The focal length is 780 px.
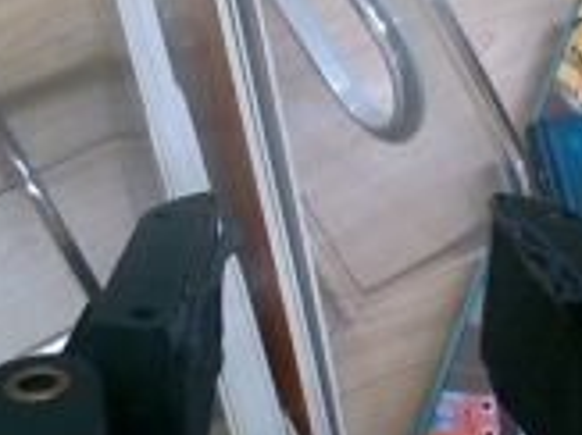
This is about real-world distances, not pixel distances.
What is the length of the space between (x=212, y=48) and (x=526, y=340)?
0.302 feet

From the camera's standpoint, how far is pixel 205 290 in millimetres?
94

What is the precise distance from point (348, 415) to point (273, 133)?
0.161 meters

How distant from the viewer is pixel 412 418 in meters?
0.275

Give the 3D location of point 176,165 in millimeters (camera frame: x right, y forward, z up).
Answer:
(-19, 131, 9)

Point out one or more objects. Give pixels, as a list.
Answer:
- racked book (237, 262)

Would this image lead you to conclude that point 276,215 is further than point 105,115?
No

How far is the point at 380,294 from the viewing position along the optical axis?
28.4 cm

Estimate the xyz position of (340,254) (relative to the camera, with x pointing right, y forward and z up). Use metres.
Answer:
(0.018, 0.285, -0.014)

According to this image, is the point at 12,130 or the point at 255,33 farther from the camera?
the point at 12,130

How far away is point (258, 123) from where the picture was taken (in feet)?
0.445

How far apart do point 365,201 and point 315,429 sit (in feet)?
0.553

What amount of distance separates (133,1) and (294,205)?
0.165 feet

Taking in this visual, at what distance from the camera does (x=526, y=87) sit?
1.039ft

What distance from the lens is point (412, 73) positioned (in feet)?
0.529

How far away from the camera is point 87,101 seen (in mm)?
284

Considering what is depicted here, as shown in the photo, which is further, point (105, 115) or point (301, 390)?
point (105, 115)

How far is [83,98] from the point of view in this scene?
284 mm
